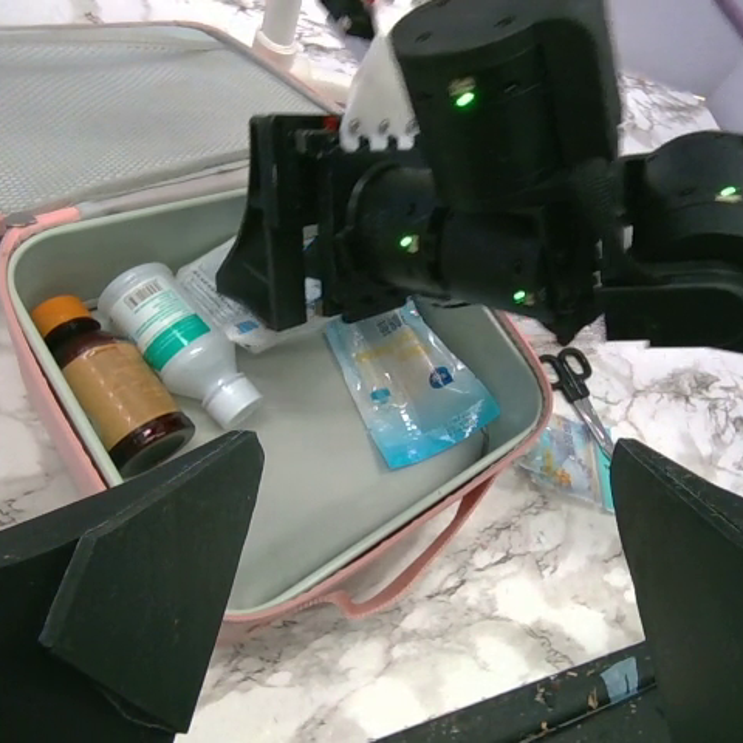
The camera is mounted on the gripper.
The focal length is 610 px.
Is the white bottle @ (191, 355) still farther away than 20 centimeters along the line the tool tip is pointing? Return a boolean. false
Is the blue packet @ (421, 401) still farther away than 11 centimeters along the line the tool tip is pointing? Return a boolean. true
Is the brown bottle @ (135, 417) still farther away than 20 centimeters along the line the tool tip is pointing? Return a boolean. false
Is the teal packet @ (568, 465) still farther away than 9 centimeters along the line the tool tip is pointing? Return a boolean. true
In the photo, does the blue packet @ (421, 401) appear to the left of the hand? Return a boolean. true
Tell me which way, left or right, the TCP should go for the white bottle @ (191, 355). The lateral correction needed for the white bottle @ (191, 355) is to the left.
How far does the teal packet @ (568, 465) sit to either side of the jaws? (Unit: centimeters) Seen from the wrist camera, the teal packet @ (568, 465) is offset from the fingertips by 9.4 centimeters to the right.
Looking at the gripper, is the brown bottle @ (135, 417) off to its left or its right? To grasp the brown bottle @ (135, 417), the jaws have to slide left.
